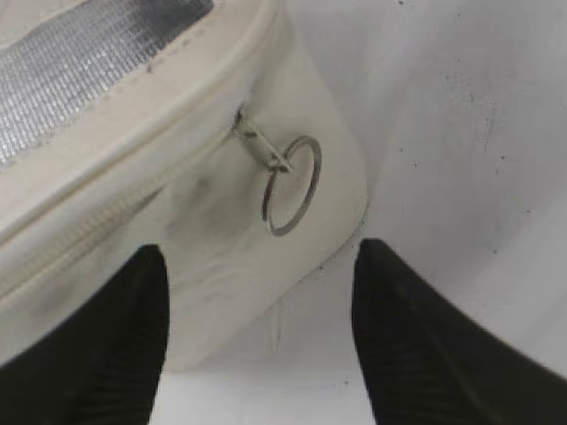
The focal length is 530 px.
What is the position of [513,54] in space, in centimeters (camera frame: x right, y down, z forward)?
(9.1, -6.3, 21.1)

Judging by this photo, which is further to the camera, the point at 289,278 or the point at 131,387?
the point at 289,278

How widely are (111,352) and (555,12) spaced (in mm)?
210

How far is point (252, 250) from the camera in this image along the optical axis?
17.6cm

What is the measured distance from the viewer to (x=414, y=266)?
200mm

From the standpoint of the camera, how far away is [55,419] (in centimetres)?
6.2

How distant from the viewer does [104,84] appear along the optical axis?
11.8 cm

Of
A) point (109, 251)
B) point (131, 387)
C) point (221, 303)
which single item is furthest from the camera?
point (221, 303)

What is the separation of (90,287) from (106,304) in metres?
0.045

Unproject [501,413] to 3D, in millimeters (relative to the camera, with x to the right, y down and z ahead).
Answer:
(25, 23, 64)

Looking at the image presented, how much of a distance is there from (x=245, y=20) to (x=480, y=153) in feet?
0.408

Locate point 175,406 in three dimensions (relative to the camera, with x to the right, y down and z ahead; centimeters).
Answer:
(-4.2, 7.4, 21.0)

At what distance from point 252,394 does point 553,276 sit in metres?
0.114

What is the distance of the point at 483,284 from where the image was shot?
0.192m

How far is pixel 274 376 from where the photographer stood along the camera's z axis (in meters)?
0.203

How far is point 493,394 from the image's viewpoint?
2.69 inches

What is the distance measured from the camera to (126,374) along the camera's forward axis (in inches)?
3.58

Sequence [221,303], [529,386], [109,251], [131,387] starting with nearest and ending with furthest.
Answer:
[529,386] < [131,387] < [109,251] < [221,303]

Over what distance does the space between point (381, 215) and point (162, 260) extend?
11.4 cm

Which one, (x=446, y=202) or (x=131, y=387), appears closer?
(x=131, y=387)

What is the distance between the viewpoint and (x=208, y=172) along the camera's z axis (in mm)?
133

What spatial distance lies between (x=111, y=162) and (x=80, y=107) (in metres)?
0.019
